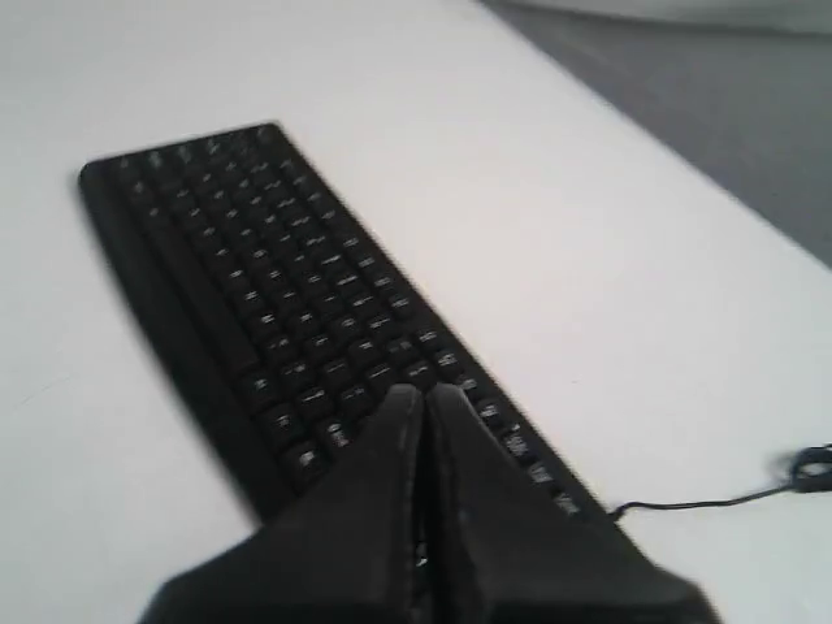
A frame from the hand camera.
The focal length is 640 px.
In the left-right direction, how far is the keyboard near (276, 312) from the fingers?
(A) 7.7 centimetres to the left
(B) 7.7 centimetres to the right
(A) 7.7 centimetres to the left
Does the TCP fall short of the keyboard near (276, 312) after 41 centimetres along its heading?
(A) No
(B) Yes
(A) No
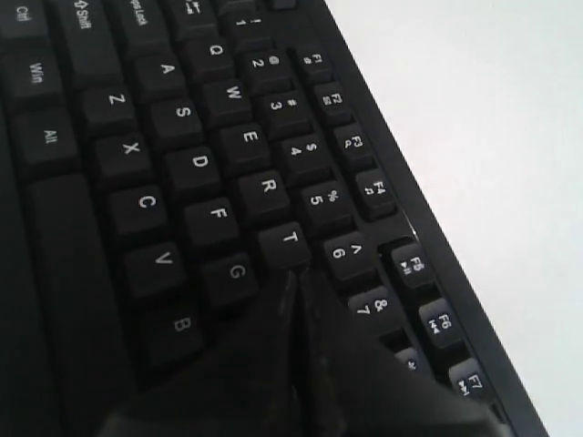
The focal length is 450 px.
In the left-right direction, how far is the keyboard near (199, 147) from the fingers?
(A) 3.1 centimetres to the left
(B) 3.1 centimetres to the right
(A) 3.1 centimetres to the left
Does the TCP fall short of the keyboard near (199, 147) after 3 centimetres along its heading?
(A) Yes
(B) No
(A) Yes
